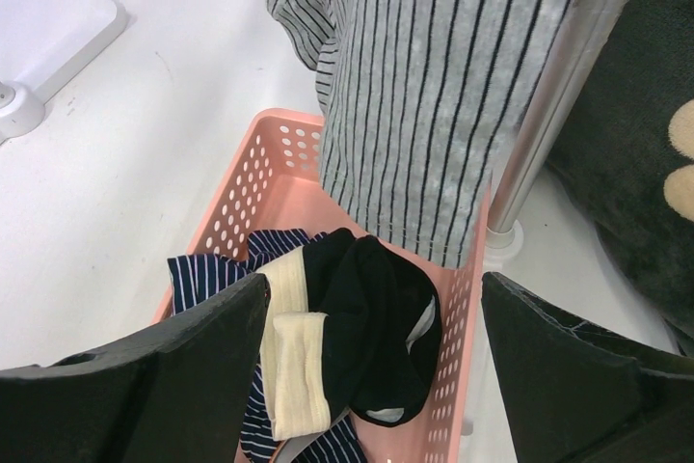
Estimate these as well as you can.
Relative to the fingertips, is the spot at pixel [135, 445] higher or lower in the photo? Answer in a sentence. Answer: The spot at pixel [135, 445] is lower in the photo.
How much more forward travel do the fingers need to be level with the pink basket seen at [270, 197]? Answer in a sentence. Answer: Along the gripper's pointing direction, the pink basket lies ahead of the fingertips by 207 mm.
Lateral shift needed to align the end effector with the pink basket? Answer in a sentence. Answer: The off-center distance of the pink basket from the gripper centerline is 105 mm left.
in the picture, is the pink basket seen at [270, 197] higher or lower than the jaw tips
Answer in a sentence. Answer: The pink basket seen at [270, 197] is higher in the picture.
